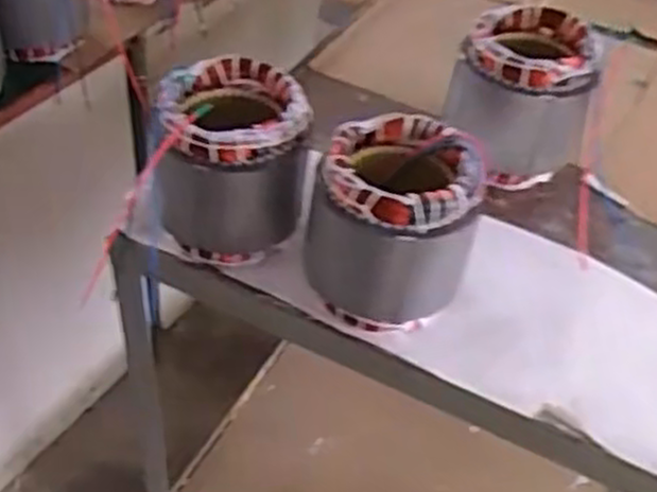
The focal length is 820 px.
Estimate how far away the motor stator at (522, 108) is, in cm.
95.5
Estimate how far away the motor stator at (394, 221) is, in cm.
77.9
